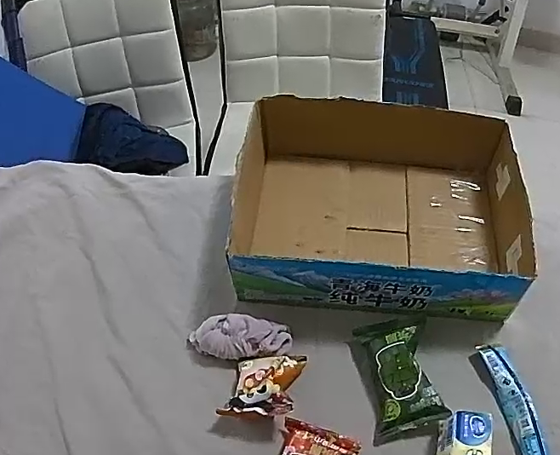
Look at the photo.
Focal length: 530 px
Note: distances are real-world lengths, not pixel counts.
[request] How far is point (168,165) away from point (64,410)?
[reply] Somewhere around 705 mm.
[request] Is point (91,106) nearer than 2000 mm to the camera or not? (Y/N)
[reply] Y
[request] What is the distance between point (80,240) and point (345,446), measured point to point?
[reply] Roughly 426 mm.
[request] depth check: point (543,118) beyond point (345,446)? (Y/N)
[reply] Y
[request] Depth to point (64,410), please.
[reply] Its depth is about 518 mm.
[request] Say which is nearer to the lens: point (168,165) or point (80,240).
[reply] Point (80,240) is nearer.
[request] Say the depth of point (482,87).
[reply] Looks like 2012 mm.
